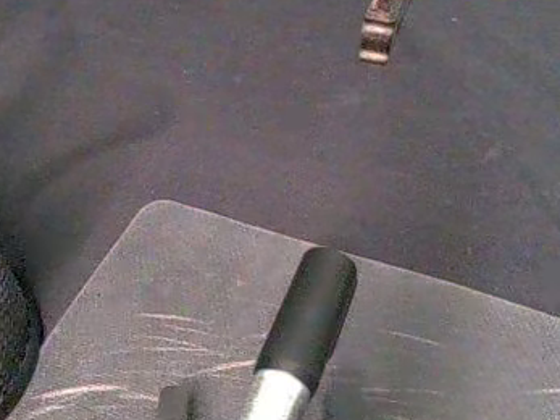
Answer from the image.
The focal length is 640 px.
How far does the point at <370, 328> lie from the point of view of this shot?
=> I'd estimate 205 mm.
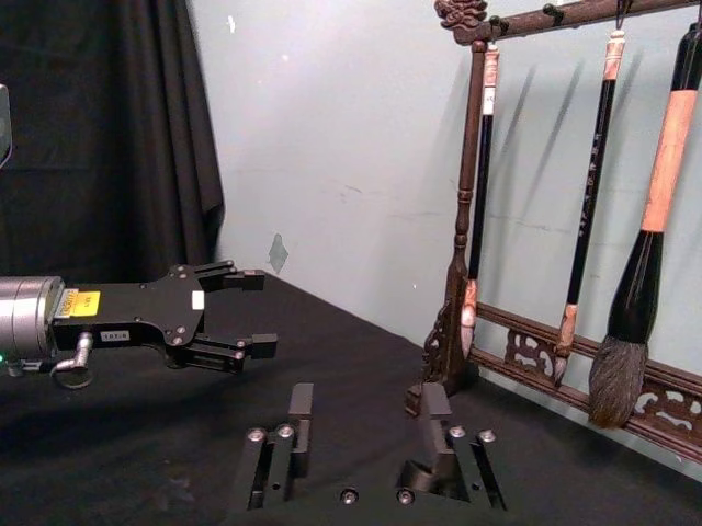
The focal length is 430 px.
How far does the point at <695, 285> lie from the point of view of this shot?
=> I'd estimate 309 mm.
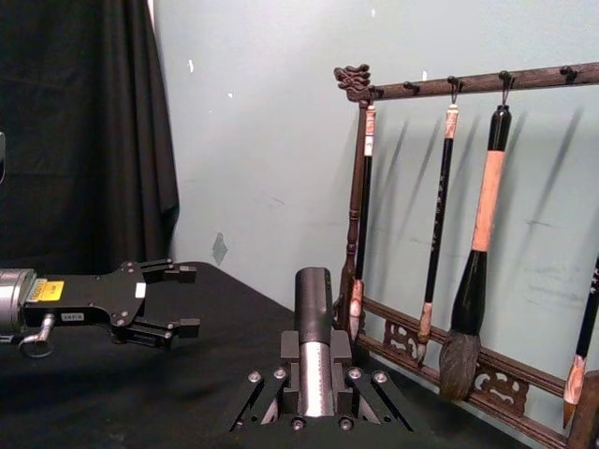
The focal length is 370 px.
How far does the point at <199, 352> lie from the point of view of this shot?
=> I'd estimate 490 mm.
